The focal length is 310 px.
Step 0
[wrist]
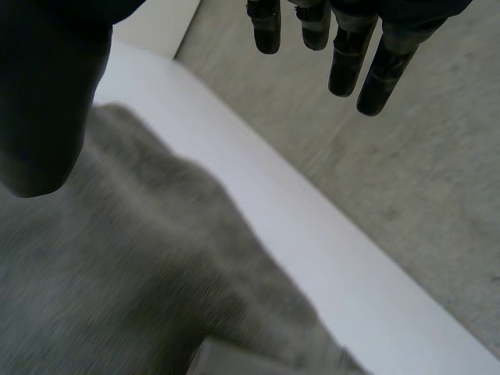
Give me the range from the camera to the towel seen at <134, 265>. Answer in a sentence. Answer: I'd estimate 226 millimeters.
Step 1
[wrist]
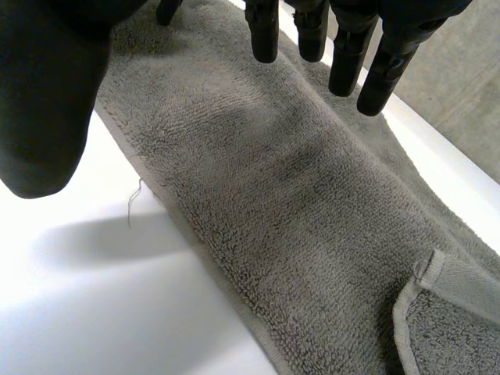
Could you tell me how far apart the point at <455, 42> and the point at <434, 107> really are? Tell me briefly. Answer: Straight line: 127 millimeters.
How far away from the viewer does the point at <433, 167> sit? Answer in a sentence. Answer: It's about 444 millimeters away.
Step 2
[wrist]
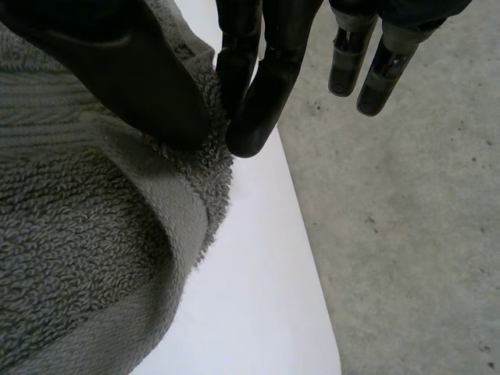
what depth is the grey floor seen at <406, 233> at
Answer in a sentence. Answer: The grey floor seen at <406, 233> sits about 468 millimeters away.
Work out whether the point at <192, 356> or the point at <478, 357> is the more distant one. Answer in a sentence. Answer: The point at <478, 357> is farther.
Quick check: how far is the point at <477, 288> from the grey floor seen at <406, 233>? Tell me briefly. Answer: Around 116 millimeters, point to point.
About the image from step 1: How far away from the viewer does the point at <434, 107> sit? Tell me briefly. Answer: 643 millimeters.
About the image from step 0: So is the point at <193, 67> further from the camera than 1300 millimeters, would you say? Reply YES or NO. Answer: NO
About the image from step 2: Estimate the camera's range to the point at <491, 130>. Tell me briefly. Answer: 417 millimeters or so.
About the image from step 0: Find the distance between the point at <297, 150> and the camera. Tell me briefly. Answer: Depth: 761 millimeters.
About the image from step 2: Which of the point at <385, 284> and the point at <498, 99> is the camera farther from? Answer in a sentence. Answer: It would be the point at <385, 284>.
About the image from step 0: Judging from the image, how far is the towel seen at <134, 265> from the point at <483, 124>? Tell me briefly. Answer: About 624 millimeters, straight-line.
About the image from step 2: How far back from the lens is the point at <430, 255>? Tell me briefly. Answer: Roughly 456 millimeters.
